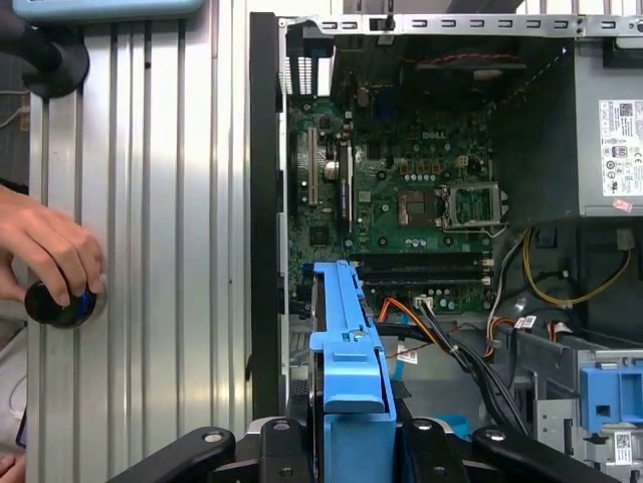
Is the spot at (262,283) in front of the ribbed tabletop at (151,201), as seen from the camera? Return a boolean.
true

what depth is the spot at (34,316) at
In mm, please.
408 millimeters

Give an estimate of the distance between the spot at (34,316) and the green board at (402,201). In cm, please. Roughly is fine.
41 centimeters

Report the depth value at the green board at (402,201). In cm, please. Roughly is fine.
45 centimeters

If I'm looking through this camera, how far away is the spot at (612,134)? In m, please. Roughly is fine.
0.31 meters

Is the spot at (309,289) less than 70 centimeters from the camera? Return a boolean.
true

